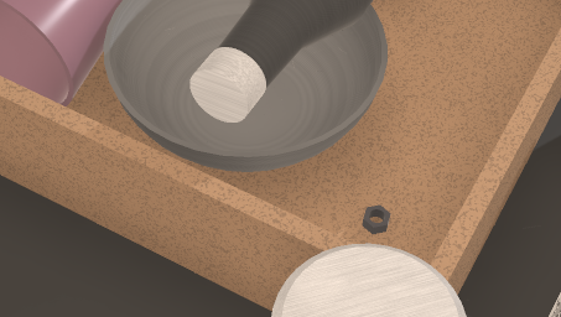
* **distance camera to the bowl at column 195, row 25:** 58.6 centimeters
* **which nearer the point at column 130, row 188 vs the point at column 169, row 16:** The point at column 130, row 188
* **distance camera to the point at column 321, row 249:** 43.4 centimeters
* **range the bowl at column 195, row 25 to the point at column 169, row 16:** 1.7 centimeters
